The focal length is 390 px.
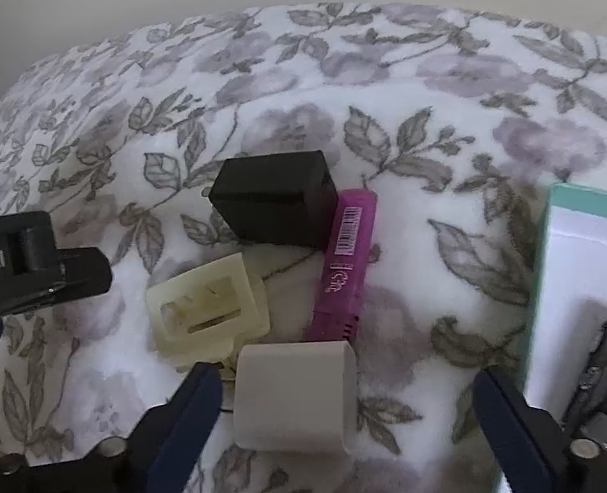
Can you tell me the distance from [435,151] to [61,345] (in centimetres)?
25.1

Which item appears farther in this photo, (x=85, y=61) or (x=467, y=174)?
(x=85, y=61)

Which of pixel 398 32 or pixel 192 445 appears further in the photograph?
pixel 398 32

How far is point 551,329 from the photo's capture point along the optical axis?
13.8 cm

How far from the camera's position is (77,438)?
0.566 ft

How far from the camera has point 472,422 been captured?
13.3cm

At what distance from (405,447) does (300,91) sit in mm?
231

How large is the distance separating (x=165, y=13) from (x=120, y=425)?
495 mm

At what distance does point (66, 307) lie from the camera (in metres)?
0.221

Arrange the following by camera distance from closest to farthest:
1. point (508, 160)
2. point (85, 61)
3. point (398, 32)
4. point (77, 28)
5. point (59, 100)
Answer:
point (508, 160), point (398, 32), point (59, 100), point (85, 61), point (77, 28)

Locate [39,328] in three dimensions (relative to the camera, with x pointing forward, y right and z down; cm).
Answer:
(22.0, -18.1, 5.3)

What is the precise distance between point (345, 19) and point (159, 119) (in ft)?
0.599

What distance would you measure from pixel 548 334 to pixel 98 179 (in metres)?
0.316

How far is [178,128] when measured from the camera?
27.5cm

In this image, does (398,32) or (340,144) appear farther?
(398,32)

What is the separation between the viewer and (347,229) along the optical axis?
182 millimetres

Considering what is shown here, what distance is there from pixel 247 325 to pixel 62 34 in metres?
0.726

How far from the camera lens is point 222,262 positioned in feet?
0.545

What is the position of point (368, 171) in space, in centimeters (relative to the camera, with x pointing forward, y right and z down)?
(20.9, 3.5, -4.1)

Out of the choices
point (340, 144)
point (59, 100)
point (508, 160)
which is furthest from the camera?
point (59, 100)

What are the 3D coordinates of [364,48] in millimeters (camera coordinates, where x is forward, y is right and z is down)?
(275, 44, -153)

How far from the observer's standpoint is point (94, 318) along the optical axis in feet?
0.689

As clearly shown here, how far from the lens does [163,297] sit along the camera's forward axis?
0.168 meters
